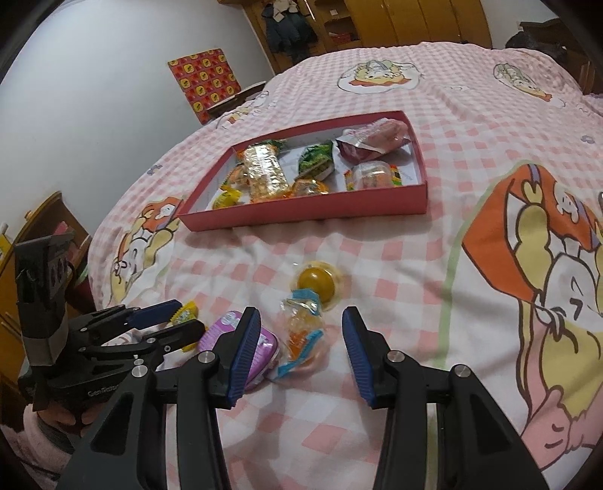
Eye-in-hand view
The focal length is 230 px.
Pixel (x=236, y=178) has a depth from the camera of 28.5 centimetres.
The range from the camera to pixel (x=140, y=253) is 31.6 centimetres.
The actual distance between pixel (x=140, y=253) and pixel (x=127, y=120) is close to 170.1 centimetres.
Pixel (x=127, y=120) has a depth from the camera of 116.9 centimetres.
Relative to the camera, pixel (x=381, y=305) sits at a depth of 14.8 centimetres.
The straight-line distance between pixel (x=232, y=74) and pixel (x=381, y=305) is 298.1 centimetres.
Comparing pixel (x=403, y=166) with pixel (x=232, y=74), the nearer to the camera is pixel (x=403, y=166).
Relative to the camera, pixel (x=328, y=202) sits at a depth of 18.6 centimetres.
